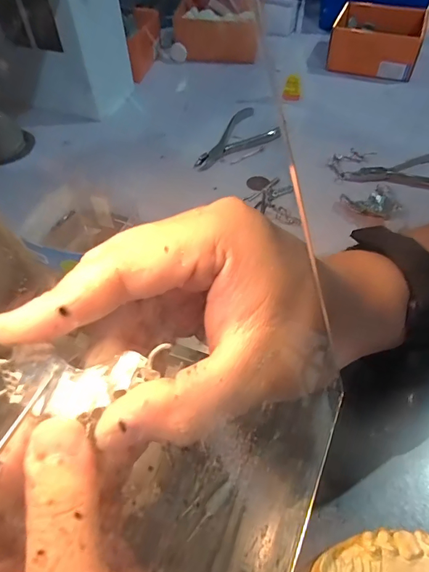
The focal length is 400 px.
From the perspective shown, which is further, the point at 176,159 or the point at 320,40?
the point at 320,40

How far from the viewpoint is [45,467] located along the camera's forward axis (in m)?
0.126

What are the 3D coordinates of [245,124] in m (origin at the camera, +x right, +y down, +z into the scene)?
(0.036, -0.187, 0.470)

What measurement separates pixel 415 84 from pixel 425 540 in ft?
1.871

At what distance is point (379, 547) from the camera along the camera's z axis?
0.577 feet

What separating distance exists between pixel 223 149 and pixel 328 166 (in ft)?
0.372

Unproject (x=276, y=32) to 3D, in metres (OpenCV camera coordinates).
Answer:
(0.104, -0.421, 0.675)

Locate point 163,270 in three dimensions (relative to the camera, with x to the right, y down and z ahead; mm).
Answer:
(-17, -5, 130)

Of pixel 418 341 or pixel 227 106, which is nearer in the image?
pixel 418 341

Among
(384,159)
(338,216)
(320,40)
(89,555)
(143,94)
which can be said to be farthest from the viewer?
(320,40)

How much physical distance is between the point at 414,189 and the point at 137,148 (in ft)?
0.972

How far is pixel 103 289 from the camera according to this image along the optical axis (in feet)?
0.421

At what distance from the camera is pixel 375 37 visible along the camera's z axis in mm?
529

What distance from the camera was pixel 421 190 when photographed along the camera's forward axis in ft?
1.308

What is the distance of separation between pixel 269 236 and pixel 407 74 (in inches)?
21.67

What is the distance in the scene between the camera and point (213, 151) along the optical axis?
42.7 centimetres

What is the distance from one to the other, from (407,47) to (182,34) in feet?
1.014

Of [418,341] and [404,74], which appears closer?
[418,341]

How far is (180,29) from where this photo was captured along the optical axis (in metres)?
0.584

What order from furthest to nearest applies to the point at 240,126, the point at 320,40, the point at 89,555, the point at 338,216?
the point at 320,40, the point at 240,126, the point at 338,216, the point at 89,555

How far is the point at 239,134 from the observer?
1.508 ft

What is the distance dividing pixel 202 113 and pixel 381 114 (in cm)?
21.7

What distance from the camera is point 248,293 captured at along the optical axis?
135 mm
